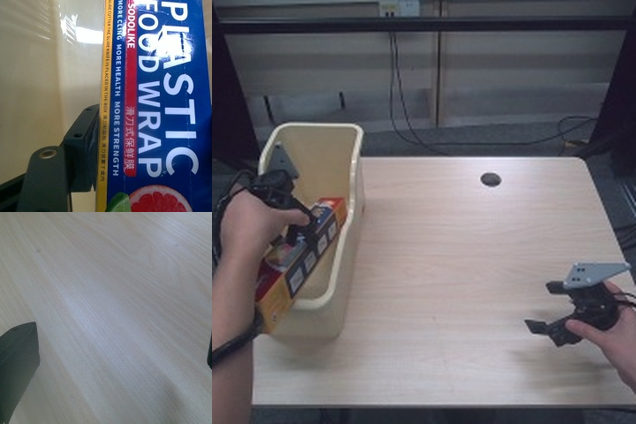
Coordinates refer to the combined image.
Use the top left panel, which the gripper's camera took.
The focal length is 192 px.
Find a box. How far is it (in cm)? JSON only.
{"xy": [158, 110], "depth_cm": 8.9}
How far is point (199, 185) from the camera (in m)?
0.084
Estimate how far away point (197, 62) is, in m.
0.095
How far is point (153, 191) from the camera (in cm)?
8.2
